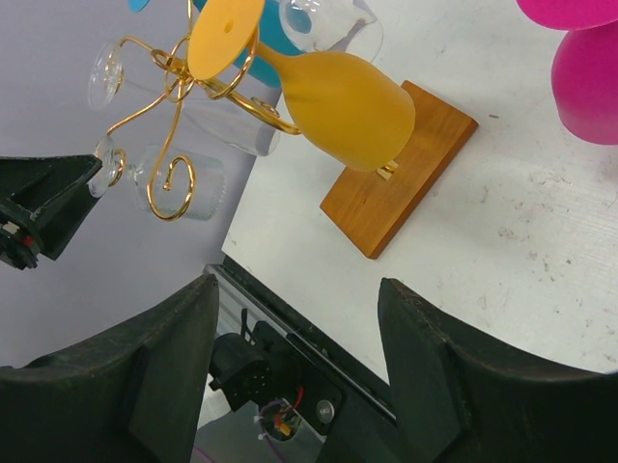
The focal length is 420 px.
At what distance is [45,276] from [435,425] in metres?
0.70

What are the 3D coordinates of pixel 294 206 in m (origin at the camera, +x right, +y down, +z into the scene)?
(-0.023, -0.040, 0.686)

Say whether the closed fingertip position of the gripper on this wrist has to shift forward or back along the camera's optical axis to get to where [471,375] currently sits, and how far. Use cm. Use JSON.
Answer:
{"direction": "back", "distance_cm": 8.3}

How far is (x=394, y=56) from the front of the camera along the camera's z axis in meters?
0.60

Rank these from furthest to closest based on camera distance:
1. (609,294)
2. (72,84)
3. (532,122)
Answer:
1. (72,84)
2. (532,122)
3. (609,294)

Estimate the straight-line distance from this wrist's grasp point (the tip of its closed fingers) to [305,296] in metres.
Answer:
0.50

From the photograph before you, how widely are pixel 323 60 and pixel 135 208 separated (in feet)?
1.61

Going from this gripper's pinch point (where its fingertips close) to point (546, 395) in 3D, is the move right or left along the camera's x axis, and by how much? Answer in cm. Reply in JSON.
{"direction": "right", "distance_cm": 3.1}

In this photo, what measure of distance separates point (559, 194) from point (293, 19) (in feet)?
1.03

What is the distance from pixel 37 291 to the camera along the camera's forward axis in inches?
24.88

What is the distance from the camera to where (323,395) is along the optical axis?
57.9cm

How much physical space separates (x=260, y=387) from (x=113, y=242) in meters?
0.35

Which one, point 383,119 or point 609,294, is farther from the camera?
point 609,294

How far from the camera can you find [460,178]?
503 millimetres

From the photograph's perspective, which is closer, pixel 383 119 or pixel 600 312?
pixel 383 119

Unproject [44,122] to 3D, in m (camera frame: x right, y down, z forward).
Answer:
(-0.356, -0.147, 0.555)

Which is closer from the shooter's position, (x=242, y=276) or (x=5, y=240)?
(x=5, y=240)

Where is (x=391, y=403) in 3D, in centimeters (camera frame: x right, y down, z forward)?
(10.2, 21.4, 51.9)

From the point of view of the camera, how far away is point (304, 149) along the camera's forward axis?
0.69 metres

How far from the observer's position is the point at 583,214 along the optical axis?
412mm

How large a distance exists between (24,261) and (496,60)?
0.54 metres

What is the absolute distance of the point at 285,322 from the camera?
665 millimetres

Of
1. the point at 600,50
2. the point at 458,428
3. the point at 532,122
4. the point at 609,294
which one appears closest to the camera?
the point at 458,428

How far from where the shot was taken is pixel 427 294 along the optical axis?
19.98 inches

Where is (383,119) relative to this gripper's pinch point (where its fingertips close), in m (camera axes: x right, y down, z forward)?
(0.062, -0.105, 0.174)

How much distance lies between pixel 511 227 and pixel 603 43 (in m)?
0.23

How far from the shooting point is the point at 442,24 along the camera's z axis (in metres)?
0.55
